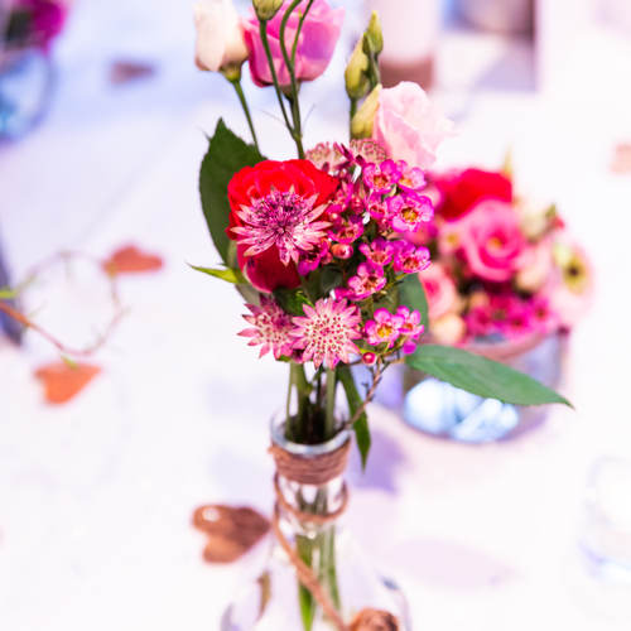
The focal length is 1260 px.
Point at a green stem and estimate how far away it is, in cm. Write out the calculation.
Pixel: (274, 73)
Endpoints: (260, 20), (292, 136)
Span in pixels = √((292 - 260)² + (136 - 20)²) = 120 px
True span ≈ 5.4 cm
Depth = focal length × true span / span in pixels = 1260 × 5.4 / 120 = 56.7 cm
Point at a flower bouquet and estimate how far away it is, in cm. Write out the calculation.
Pixel: (495, 294)
Endpoints: (482, 438), (507, 173)
Span in pixels = √((507 - 482)² + (438 - 173)²) = 266 px
True span ≈ 18.6 cm
Depth = focal length × true span / span in pixels = 1260 × 18.6 / 266 = 88.1 cm
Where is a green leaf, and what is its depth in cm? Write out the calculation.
Pixel: (481, 376)
Endpoints: (410, 355), (571, 405)
Span in pixels = √((571 - 410)² + (405 - 355)²) = 169 px
True span ≈ 8.6 cm
Depth = focal length × true span / span in pixels = 1260 × 8.6 / 169 = 64.1 cm
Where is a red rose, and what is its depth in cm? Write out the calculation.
Pixel: (266, 189)
Endpoints: (255, 287), (292, 160)
Span in pixels = √((292 - 255)² + (287 - 160)²) = 132 px
True span ≈ 5.8 cm
Depth = focal length × true span / span in pixels = 1260 × 5.8 / 132 = 55.4 cm
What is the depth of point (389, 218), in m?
0.555
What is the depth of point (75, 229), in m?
1.188
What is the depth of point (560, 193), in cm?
117.9
